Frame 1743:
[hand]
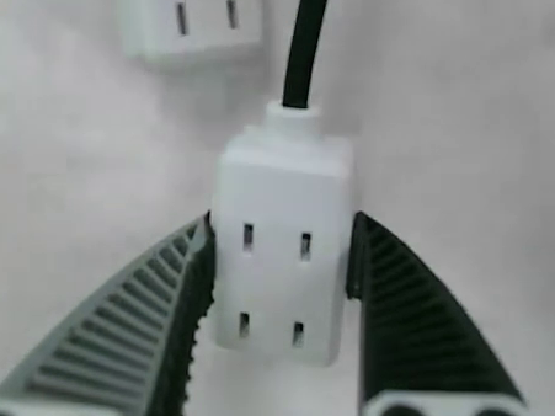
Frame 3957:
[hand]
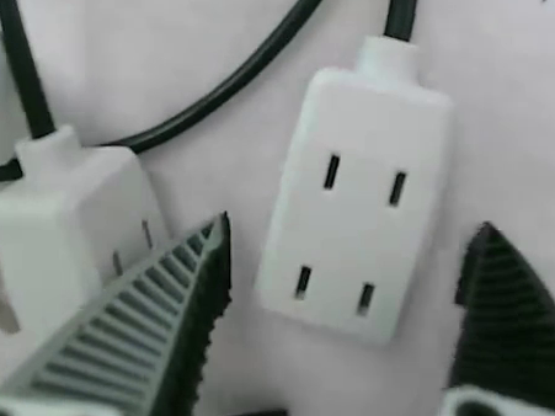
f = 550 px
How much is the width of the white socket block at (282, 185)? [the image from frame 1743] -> Maybe 1.1 in.
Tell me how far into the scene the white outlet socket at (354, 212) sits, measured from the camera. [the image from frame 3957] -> Close to 3.9 in.
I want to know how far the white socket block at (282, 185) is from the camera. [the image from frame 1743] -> Roughly 4.2 in.
